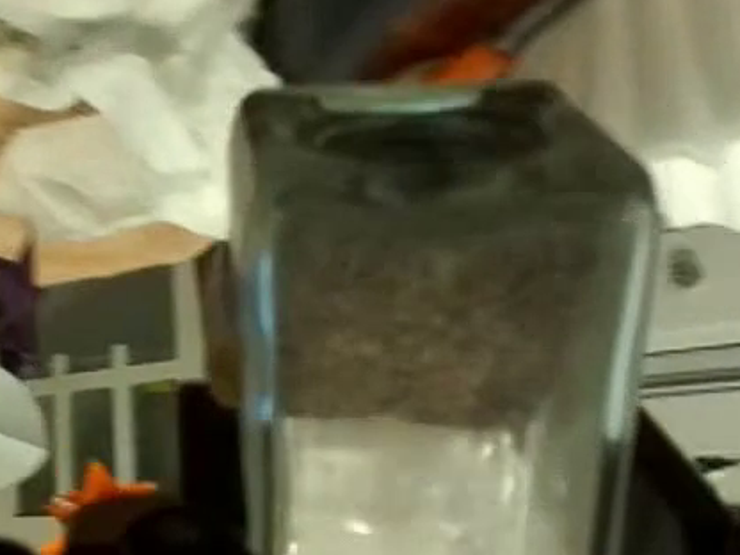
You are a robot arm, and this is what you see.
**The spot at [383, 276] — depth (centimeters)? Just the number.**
13.9

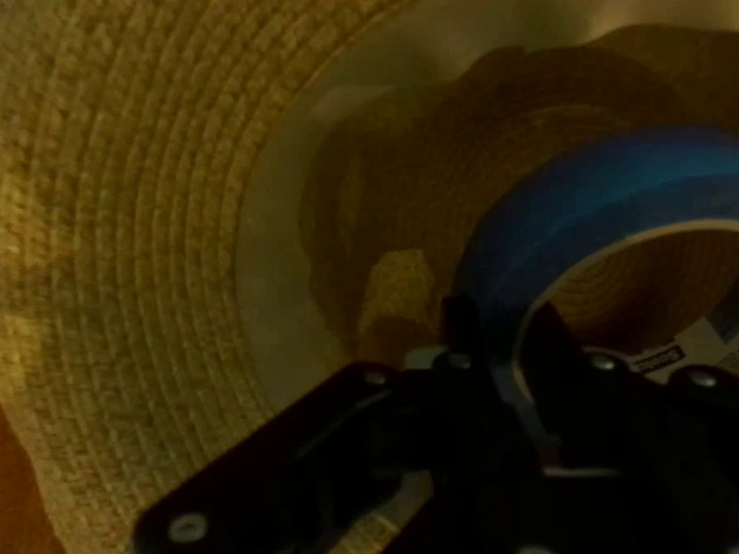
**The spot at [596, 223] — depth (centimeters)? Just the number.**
13.1

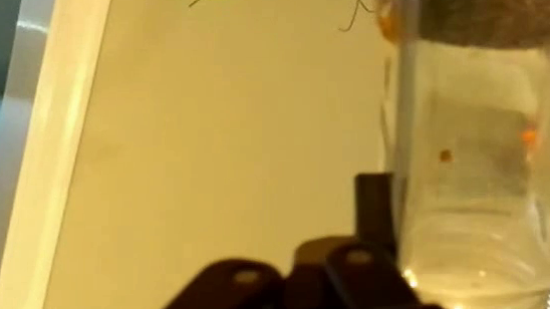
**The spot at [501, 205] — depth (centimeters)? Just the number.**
14.5

